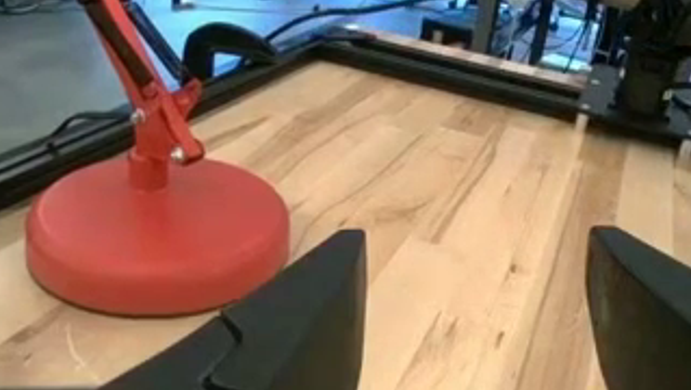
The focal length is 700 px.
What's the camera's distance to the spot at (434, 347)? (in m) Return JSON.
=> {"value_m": 0.376}
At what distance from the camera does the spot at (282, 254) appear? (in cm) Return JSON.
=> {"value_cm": 42.2}
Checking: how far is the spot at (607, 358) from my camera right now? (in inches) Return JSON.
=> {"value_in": 3.7}
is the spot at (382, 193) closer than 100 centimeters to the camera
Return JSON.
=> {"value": true}
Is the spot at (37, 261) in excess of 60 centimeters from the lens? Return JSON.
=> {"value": false}
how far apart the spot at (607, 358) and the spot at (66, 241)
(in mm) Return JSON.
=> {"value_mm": 342}
